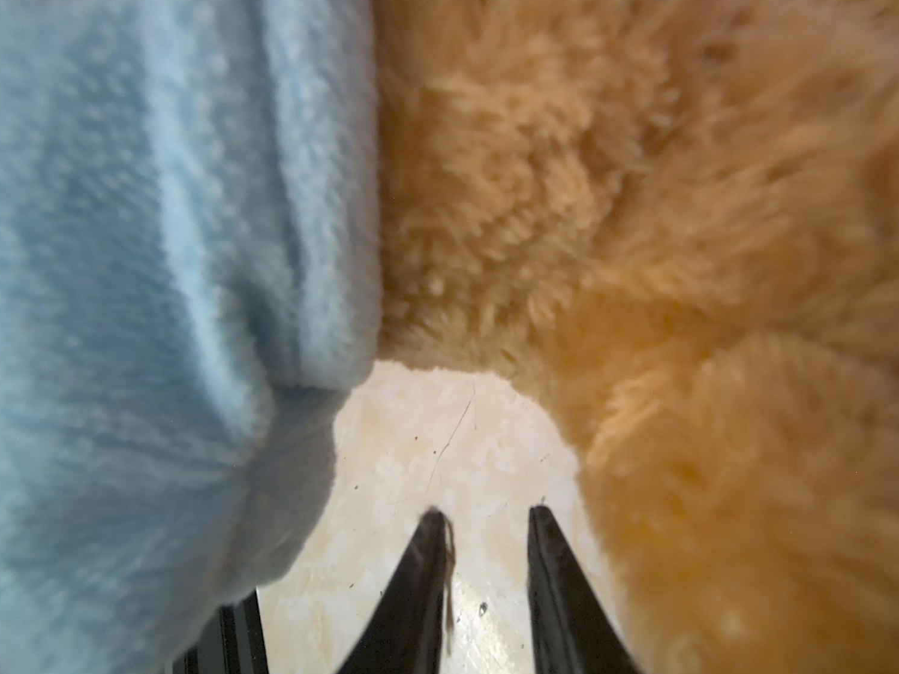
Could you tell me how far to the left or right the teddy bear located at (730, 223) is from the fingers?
It comes to 3.8 centimetres to the right.
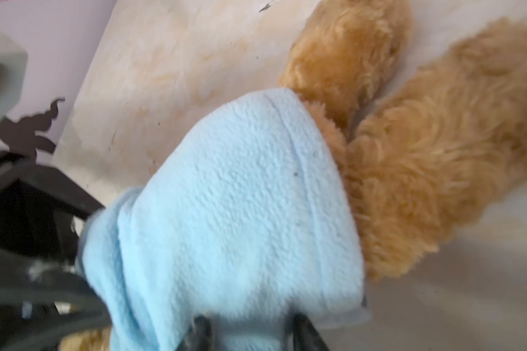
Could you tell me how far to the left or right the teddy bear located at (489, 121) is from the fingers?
It comes to 8.8 centimetres to the right.
